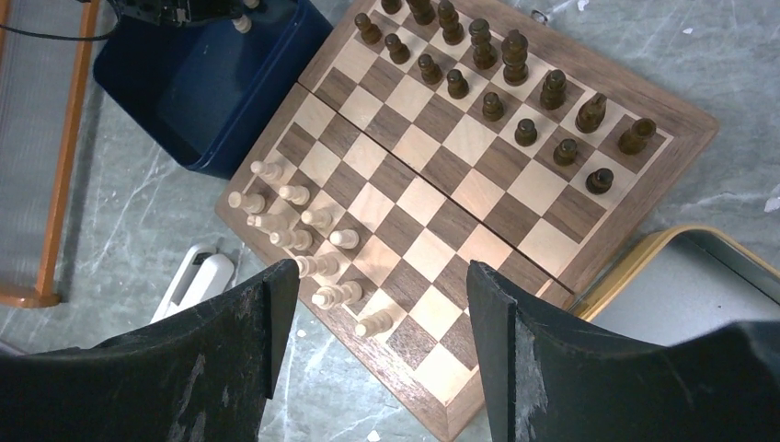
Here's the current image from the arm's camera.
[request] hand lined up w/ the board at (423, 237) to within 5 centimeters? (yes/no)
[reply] No.
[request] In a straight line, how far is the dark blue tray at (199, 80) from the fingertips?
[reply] About 38.2 centimeters.
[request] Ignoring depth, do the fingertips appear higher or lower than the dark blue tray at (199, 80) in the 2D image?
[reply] The fingertips are lower in the 2D image.
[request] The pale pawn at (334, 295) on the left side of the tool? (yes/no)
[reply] Yes.
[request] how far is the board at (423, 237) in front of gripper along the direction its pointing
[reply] About 10.6 centimeters along the axis.
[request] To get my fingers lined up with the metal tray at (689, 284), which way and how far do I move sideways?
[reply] Around 20.3 centimeters right.
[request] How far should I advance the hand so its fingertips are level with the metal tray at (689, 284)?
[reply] 5.7 centimeters.
